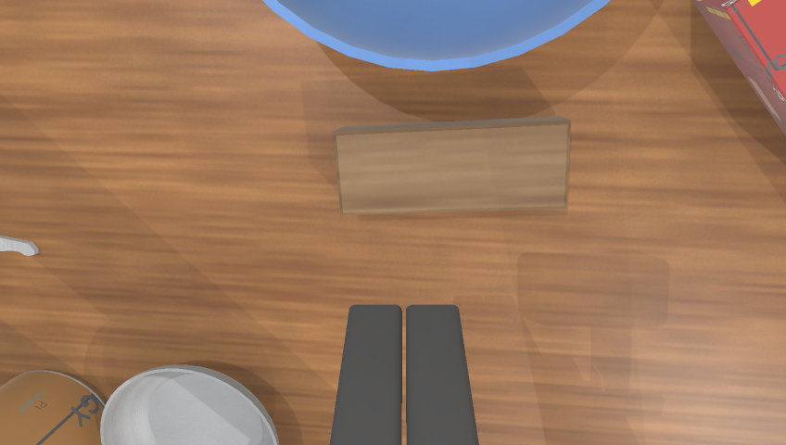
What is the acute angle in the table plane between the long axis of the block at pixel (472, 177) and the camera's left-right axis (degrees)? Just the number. 3
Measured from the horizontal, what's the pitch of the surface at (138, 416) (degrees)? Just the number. 40
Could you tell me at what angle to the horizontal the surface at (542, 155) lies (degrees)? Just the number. 0
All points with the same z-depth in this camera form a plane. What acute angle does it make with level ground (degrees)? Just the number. 17
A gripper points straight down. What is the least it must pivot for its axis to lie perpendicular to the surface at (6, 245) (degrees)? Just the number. 1
